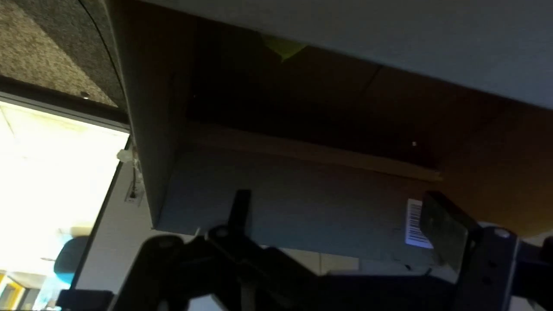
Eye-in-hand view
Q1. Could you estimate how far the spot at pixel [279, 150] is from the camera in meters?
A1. The camera depth at the spot at pixel [279, 150] is 0.518 m.

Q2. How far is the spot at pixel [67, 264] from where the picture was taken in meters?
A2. Seen from the camera, the spot at pixel [67, 264] lies at a depth of 2.149 m.

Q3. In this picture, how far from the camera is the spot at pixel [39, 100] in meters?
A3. Along the camera's viewing axis, the spot at pixel [39, 100] is 1.599 m out.

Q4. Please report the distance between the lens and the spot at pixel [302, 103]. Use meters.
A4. The z-distance from the camera to the spot at pixel [302, 103] is 0.555 m.

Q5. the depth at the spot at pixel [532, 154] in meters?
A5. Along the camera's viewing axis, the spot at pixel [532, 154] is 0.384 m out.

